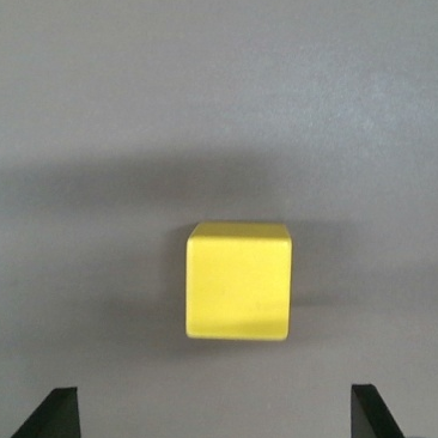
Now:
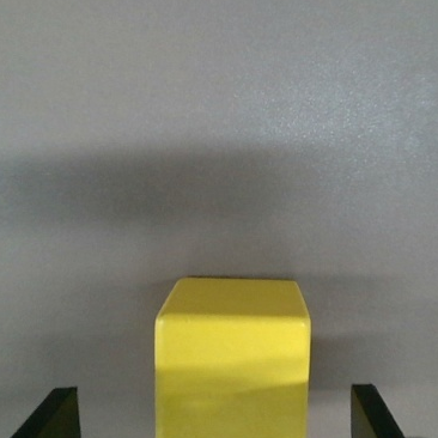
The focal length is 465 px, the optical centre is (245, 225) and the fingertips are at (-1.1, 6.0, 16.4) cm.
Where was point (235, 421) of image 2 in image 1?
[241, 309]
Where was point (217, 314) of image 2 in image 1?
[228, 236]
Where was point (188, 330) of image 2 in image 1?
[209, 247]
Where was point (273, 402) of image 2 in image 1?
[266, 296]
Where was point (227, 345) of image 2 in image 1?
[236, 256]
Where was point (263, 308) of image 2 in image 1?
[260, 234]
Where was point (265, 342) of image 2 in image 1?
[261, 255]
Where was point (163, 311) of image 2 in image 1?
[192, 235]
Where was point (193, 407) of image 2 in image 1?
[212, 298]
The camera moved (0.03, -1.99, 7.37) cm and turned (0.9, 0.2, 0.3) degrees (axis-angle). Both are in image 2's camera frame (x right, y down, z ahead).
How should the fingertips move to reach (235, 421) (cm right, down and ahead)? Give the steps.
Match in image 1: (241, 309)
Lens distortion: small
Without the rotation = (241, 309) rotated by (-0.9, -0.2, -0.3) degrees = (240, 317)
Disparity in y = 317 − 421 = -104 px
Pixels from centre = 317 − 225 = 92 px
Depth = (focal length × move down − pixels from centre × move ahead) ÷ disparity = (465 × (-1.99) − 92 × 7.37) ÷ (-104) = (-925.35 − 678.04) ÷ (-104) = -1603.39 ÷ (-104) = 15.4 cm
Right of the camera = (x − centre x) × depth ÷ focal length = (235 − 245) × 15.4 ÷ 465 = -0.3 cm
Down from the camera = (y − centre y) × depth ÷ focal length = (421 − 225) × 15.4 ÷ 465 = 6.5 cm
From the fingertips = (right, down, depth) − fingertips = (-0.3, 6.5, 15.4) − (-1.1, 6.0, 16.4) = (0.8, 0.5, -1.0) cm
Between the fingers? yes
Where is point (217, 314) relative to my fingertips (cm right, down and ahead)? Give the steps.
Match in image 1: (228, 236)
Lens distortion: small
Without the rotation = (228, 236) rotated by (-0.9, -0.2, -0.3) degrees = (226, 243)
Disparity in y = 243 − 314 = -71 px
Pixels from centre = 243 − 225 = 18 px
Depth = (focal length × move down − pixels from centre × move ahead) ÷ disparity = (465 × (-1.99) − 18 × 7.37) ÷ (-71) = (-925.35 − 132.66) ÷ (-71) = -1058.01 ÷ (-71) = 14.9 cm
Right of the camera = (x − centre x) × depth ÷ focal length = (217 − 245) × 14.9 ÷ 465 = -0.9 cm
Down from the camera = (y − centre y) × depth ÷ focal length = (314 − 225) × 14.9 ÷ 465 = 2.9 cm
From the fingertips = (right, down, depth) − fingertips = (-0.9, 2.9, 14.9) − (-1.1, 6.0, 16.4) = (0.2, -3.1, -1.5) cm
Between the fingers? no
